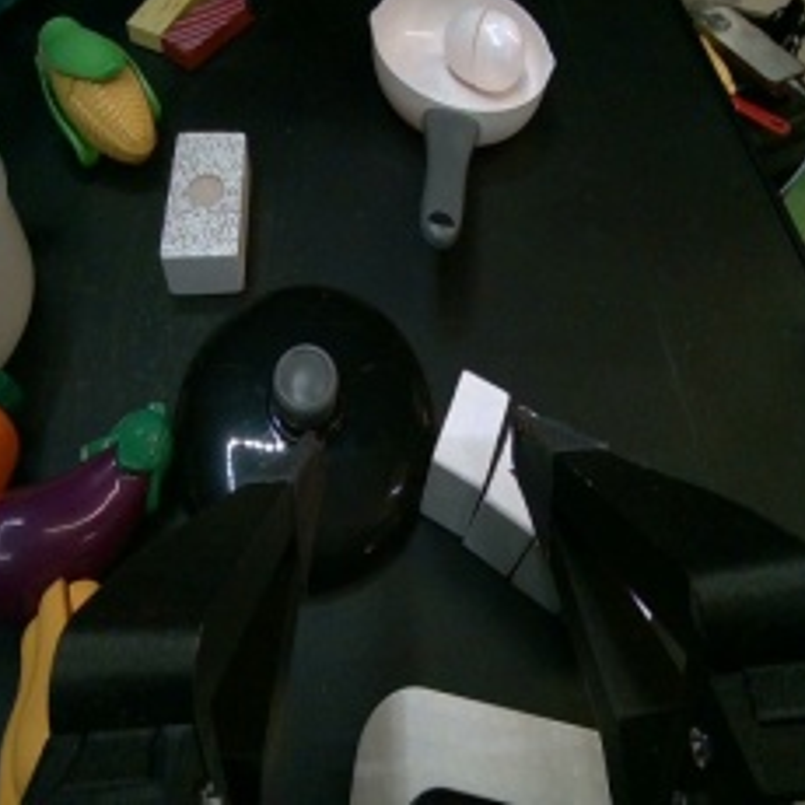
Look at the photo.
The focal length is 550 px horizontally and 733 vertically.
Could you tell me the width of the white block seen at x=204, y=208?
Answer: Something like 3.9 cm.
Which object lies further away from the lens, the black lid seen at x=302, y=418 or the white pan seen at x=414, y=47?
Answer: The white pan is the farther one.
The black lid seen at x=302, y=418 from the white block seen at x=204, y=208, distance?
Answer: Looks like 11.0 cm.
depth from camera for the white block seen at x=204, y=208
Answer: The white block seen at x=204, y=208 sits about 27.1 cm away.
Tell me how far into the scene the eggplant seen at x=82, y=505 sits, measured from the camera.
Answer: That's 18.6 cm.
